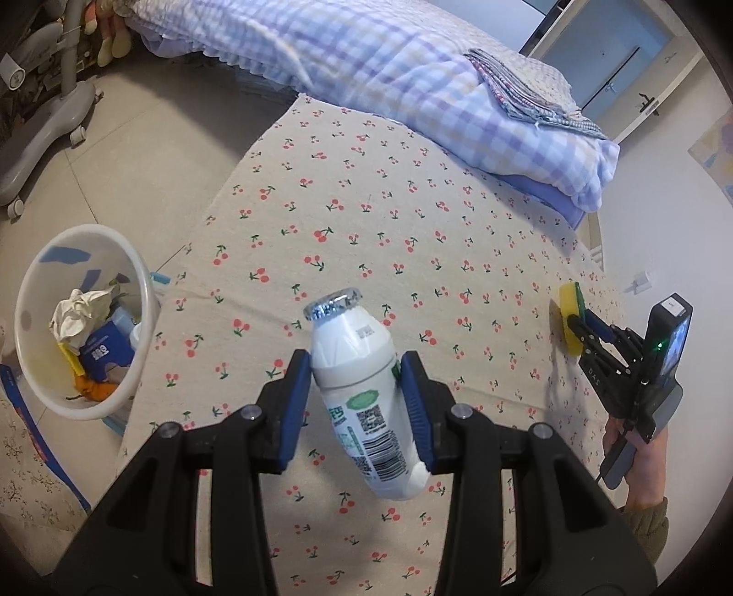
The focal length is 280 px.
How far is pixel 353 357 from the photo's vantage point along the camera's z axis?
11.0cm

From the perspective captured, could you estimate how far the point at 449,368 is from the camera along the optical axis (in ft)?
0.761

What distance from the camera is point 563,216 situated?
364mm

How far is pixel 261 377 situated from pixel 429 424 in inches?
5.68

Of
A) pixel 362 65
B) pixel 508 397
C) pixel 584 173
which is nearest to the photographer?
pixel 508 397

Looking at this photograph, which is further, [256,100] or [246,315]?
[256,100]

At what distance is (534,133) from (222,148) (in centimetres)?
71.4

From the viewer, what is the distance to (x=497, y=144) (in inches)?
11.92

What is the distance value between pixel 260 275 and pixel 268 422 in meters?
0.158

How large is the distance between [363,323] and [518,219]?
34.6cm

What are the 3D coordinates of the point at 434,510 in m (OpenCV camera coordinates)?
(0.068, 0.189, 0.177)

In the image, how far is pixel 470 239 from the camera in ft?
0.987

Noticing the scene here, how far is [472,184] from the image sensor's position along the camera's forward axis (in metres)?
0.343

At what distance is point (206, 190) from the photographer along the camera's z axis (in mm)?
575

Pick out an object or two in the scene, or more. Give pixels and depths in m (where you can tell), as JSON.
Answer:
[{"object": "folded plaid blanket", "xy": [527, 90], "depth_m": 0.298}, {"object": "white plastic drink bottle", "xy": [362, 390], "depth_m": 0.111}, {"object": "sponge", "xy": [569, 300], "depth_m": 0.276}, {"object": "cherry-print bedsheet", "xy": [367, 206], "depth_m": 0.271}, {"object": "white trash bin", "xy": [138, 294]}]

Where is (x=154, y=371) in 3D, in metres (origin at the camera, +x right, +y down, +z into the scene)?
(-0.152, 0.063, 0.167)

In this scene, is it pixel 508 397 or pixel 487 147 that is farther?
pixel 487 147

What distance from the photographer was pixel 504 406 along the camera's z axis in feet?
0.766
